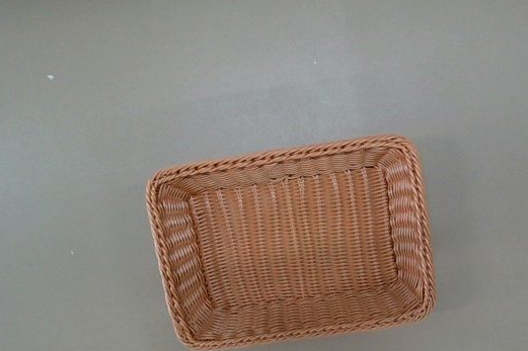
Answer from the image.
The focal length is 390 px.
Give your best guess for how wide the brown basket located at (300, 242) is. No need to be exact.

24 centimeters

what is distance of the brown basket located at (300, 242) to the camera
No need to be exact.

56 centimeters

